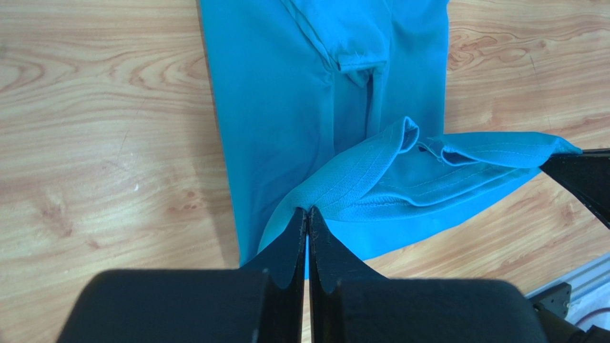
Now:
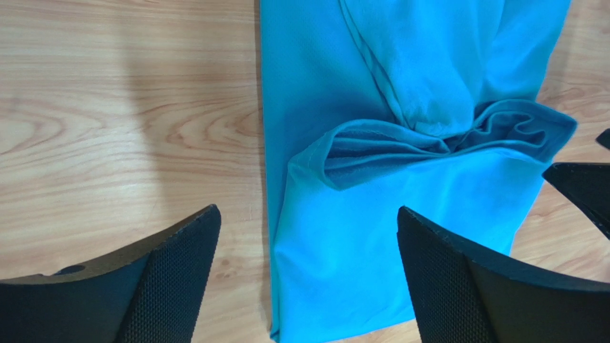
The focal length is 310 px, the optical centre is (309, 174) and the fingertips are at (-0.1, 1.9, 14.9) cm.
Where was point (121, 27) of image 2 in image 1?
out of view
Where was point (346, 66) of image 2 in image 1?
[273, 16]
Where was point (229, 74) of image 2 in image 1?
[177, 26]
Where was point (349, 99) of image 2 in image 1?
[280, 44]
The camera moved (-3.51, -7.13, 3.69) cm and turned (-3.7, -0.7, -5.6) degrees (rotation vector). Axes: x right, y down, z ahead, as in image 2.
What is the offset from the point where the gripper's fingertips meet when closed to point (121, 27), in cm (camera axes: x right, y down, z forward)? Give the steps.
Match in image 1: out of view, so can't triangulate
Estimated depth ~ 15.2 cm
Right of the camera = (x - centre x) * depth / focal length = (121 - 309) * 15.2 / 310 = -9.2 cm
Down from the camera = (y - centre y) * depth / focal length = (27 - 174) * 15.2 / 310 = -7.2 cm
From the fingertips = (right, down, depth) - fingertips = (-9.2, -7.2, 15.2) - (-0.1, 1.9, 14.9) = (-9.1, -9.1, 0.3) cm
Between the fingers? no
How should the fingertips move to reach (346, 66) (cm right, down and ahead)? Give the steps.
Match in image 1: (273, 16)
Lens distortion: small
Without the rotation = (273, 16) rotated by (3.7, 0.7, 5.6) degrees = (293, -13)
Parallax in y = -13 - 66 = -79 px
Pixels from centre = -13 - 174 = -187 px
Depth = (focal length * move down - pixels from centre * move ahead) / parallax = (310 * (-7.13) - (-187) * 3.69) / (-79) = (-2210.3 - (-690.03)) / (-79) = -1520.27 / (-79) = 19.2 cm
Right of the camera = (x - centre x) * depth / focal length = (346 - 309) * 19.2 / 310 = 2.3 cm
Down from the camera = (y - centre y) * depth / focal length = (66 - 174) * 19.2 / 310 = -6.7 cm
From the fingertips = (right, down, depth) - fingertips = (2.3, -6.7, 19.2) - (-0.1, 1.9, 14.9) = (2.4, -8.6, 4.3) cm
Between the fingers? no
